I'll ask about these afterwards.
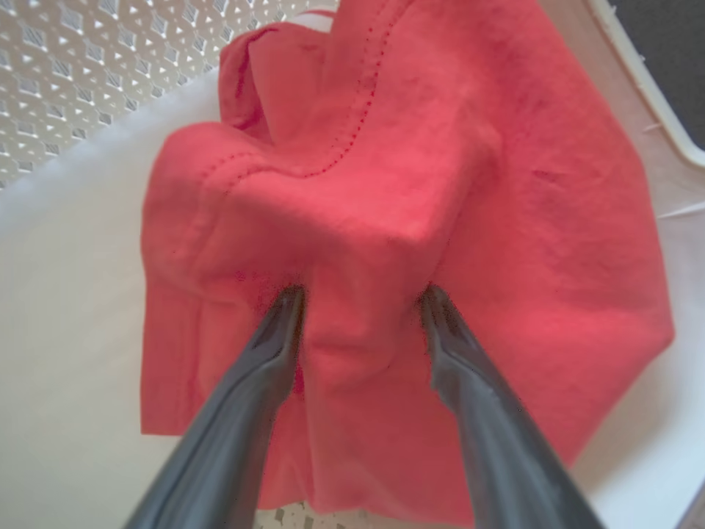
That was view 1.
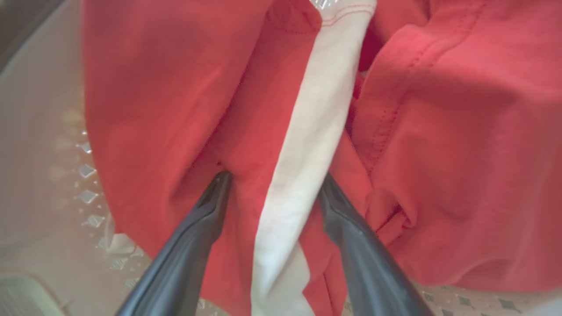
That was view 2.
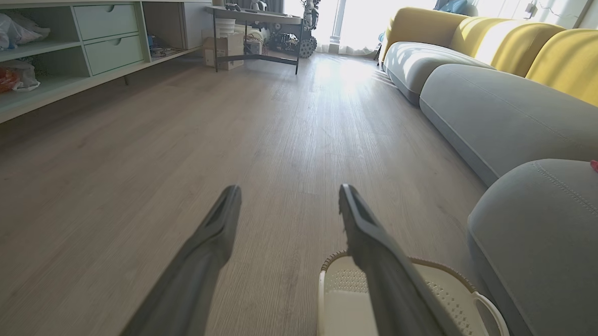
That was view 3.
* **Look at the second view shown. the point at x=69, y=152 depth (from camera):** 8.7 inches.
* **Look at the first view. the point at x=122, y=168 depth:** 5.6 inches.
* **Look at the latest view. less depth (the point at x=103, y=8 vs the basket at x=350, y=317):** The basket at x=350, y=317.
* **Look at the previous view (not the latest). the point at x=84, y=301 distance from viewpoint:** 8.3 inches.
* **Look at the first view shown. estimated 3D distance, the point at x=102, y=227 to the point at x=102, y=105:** 1.8 inches.
